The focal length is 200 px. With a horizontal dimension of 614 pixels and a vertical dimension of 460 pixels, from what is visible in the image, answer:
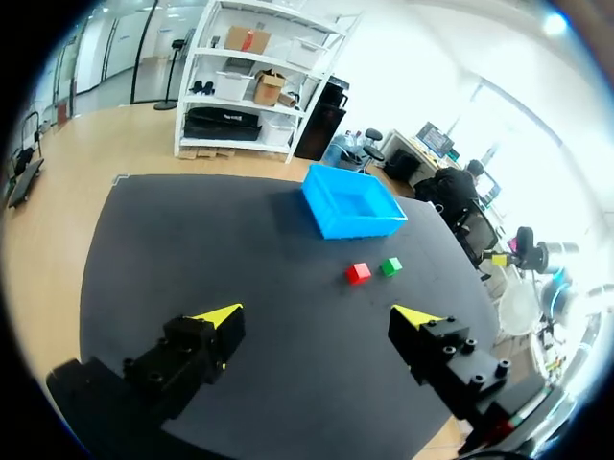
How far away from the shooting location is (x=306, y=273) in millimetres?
332

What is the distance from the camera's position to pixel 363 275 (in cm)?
34.9

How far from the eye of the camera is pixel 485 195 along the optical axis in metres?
1.897

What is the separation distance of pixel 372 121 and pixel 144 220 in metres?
2.681

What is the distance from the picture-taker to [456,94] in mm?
2056

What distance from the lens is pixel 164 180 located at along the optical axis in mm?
312

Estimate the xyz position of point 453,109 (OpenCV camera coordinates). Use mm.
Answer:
(2279, -2077, 2290)

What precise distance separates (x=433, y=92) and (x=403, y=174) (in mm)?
1468

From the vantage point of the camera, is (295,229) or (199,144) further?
(199,144)

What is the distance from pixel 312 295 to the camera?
309 millimetres

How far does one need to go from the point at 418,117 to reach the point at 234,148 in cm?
257.4

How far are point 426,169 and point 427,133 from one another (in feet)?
1.913

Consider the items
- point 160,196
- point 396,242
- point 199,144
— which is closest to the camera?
point 160,196

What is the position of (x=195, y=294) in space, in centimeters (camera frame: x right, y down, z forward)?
(-16.1, 8.0, 22.6)

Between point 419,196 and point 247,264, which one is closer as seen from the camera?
point 247,264

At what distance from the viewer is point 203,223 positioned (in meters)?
0.302

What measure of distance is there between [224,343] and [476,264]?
5.891ft

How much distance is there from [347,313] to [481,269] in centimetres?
171.4

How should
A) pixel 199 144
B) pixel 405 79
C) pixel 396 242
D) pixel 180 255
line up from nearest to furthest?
pixel 180 255 < pixel 396 242 < pixel 199 144 < pixel 405 79

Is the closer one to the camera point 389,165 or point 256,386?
point 256,386

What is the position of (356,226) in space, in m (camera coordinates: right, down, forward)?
(0.082, -0.016, 0.408)

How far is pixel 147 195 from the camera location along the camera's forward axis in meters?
0.273

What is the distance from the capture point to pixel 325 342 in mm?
264
